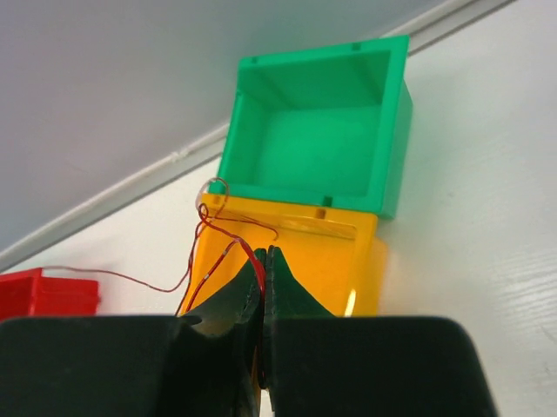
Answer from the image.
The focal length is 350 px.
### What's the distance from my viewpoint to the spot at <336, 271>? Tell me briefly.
Relative to the camera, the spot at <336, 271> sits at a depth of 0.284 m.

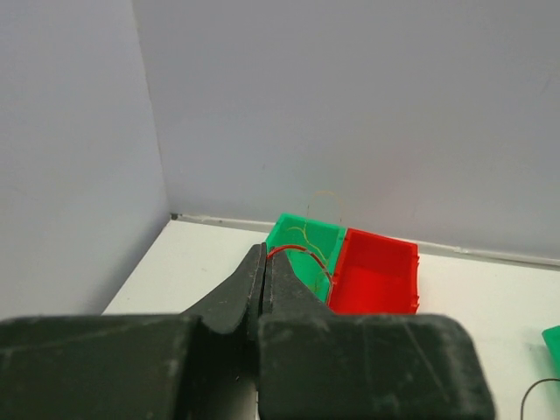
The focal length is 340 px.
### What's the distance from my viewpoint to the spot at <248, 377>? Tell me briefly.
Relative to the camera, the spot at <248, 377> sits at a depth of 0.065 m.

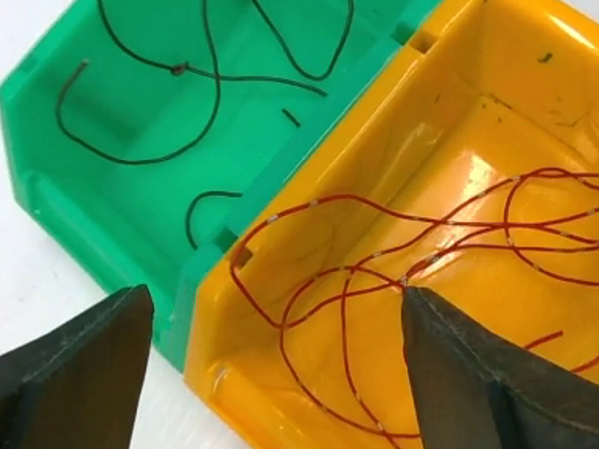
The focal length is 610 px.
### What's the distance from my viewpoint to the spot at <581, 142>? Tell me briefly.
Relative to the camera, the spot at <581, 142> sits at a depth of 0.226 m.

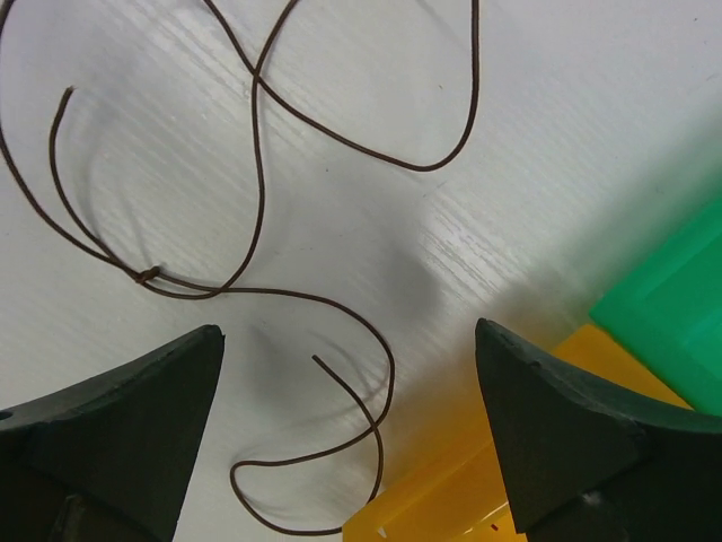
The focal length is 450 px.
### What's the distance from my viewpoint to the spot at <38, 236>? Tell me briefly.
Relative to the camera, the spot at <38, 236> sits at a depth of 0.157 m.

